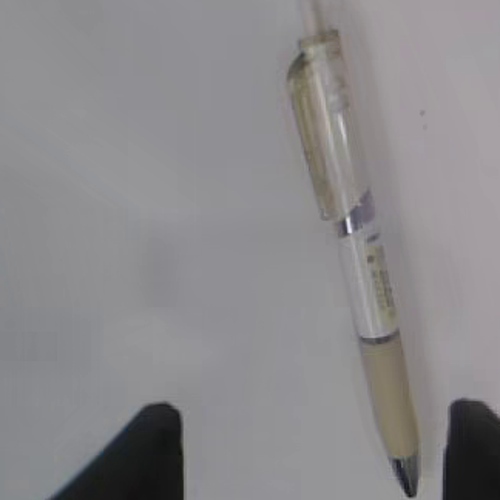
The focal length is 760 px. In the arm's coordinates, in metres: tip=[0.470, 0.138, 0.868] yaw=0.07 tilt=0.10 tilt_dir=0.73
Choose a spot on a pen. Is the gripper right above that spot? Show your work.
Pen: pixel (317, 74)
Going straight down, the gripper lands at: (283, 265)
Error right in the image ≈ 0.009 m
Error up in the image ≈ 0.053 m
Image right, in the arm's axes = (cos(yaw), sin(yaw)) = (cos(0.07), sin(0.07)) = (0.998, 0.070)
Image up, in the arm's axes = (-sin(yaw), cos(yaw)) = (-0.070, 0.998)
Move = error right · image right + error up · image up = 0.009 · (0.998, 0.070) + 0.053 · (-0.070, 0.998) = (0.005, 0.054) m
Target = tip + move = (0.470, 0.138) + (0.005, 0.054) = (0.475, 0.192) m
Length of the move = √(0.005² + 0.054²) = 0.054 m
Lined up (within 0.02 m)? 0.054 ≥ 0.02, so no
